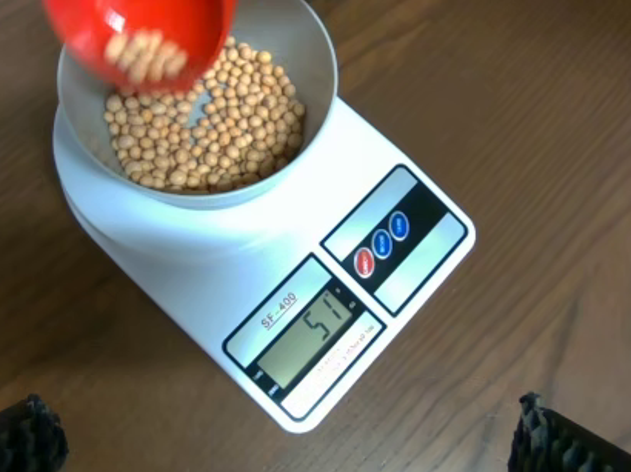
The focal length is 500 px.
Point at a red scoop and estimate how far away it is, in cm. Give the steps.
Pixel: (97, 9)
Opposite edges: (60, 36), (225, 36)
Apparent size = 225 - 60 = 165 px
Real size ≈ 6.0 cm
Depth = focal length · real size / apparent size = 500 · 6.0 / 165 = 18.2 cm
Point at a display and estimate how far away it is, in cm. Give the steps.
Pixel: (323, 319)
Opposite edges: (270, 375), (339, 301)
Apparent size = √((339 - 270)² + (375 - 301)²) = 101 px
Real size ≈ 5.1 cm
Depth = focal length · real size / apparent size = 500 · 5.1 / 101 = 25.2 cm
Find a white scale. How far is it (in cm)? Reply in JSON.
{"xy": [293, 275], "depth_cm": 25.8}
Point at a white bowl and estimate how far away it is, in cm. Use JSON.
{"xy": [279, 25], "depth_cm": 24.3}
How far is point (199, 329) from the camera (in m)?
0.24
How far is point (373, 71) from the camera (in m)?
0.32
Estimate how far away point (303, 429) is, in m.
0.24
